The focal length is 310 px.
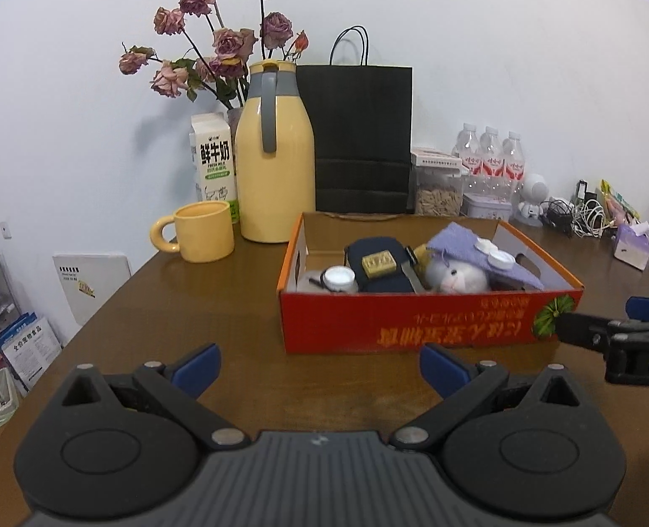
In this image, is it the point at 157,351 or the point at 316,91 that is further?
the point at 316,91

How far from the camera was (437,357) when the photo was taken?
12.0 centimetres

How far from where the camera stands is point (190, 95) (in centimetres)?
50.2

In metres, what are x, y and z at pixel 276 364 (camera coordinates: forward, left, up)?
(0.278, 0.044, -0.093)

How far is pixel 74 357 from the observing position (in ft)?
0.840

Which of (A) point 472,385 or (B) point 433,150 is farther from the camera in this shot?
(B) point 433,150

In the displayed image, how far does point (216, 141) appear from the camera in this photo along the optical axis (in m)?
0.548

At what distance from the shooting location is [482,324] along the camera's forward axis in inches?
10.54

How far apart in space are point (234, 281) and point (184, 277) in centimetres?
8.2

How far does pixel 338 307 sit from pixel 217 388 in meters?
0.128

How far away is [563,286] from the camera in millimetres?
287

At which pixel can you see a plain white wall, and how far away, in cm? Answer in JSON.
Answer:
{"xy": [511, 72], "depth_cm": 56.8}

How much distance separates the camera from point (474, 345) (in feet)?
0.929

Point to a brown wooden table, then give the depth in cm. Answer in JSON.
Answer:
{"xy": [238, 290], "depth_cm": 39.5}

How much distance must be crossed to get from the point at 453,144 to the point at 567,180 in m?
0.385

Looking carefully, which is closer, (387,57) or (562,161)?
(387,57)

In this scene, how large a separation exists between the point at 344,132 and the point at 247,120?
0.691ft

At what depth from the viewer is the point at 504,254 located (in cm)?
28.7

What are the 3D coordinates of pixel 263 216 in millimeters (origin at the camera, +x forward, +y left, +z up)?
(510, 102, 78)
